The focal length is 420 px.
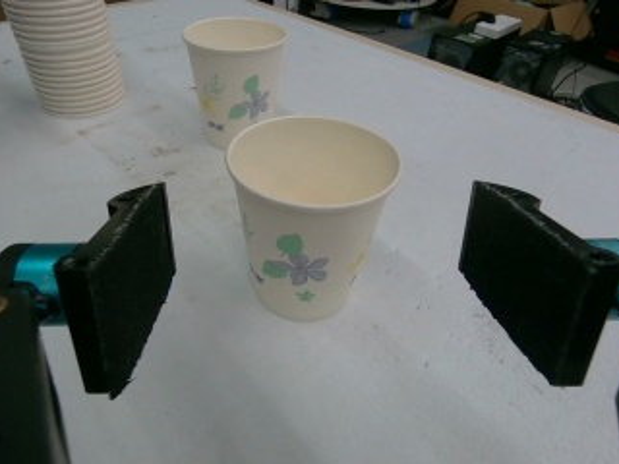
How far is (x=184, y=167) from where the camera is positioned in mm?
300

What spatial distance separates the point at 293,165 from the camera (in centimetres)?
21.0

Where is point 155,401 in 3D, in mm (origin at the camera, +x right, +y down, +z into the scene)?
(-65, 71, 172)

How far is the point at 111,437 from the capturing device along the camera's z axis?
15.9cm

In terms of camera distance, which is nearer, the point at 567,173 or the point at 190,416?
the point at 190,416

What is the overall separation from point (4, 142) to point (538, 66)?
5.545 feet

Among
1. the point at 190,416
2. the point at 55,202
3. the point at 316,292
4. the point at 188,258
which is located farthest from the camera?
the point at 55,202

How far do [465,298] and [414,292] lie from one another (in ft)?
0.087

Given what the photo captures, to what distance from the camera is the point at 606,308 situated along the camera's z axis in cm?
7.5

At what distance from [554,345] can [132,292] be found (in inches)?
3.19

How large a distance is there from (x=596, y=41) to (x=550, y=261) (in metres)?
2.787

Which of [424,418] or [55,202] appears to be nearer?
[424,418]

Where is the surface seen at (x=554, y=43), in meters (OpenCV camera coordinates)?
(0.892, -0.691, 1.586)

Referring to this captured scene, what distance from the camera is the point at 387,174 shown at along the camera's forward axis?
184 millimetres

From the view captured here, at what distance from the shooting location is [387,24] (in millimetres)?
2729

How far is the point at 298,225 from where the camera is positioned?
0.160 m

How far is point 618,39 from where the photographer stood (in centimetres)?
218.5

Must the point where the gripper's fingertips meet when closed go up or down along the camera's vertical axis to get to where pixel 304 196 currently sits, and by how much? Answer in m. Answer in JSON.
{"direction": "up", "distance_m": 0.027}

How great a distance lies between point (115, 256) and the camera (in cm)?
7.7

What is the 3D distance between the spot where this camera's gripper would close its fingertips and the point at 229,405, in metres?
0.095

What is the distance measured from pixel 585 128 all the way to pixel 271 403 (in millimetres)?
377

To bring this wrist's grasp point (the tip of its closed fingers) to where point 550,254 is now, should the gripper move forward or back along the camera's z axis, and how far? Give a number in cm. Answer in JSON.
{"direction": "back", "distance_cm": 3.1}

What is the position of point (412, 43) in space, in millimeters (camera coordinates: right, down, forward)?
(594, -1092, 2464)

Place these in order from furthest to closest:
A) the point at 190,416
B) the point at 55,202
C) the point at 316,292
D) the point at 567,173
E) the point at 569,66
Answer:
the point at 569,66
the point at 567,173
the point at 55,202
the point at 316,292
the point at 190,416

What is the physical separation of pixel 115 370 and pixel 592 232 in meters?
0.298

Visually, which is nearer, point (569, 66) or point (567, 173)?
point (567, 173)

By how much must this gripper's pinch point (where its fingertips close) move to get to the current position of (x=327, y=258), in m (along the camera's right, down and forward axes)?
(0.006, 0.002, 0.062)
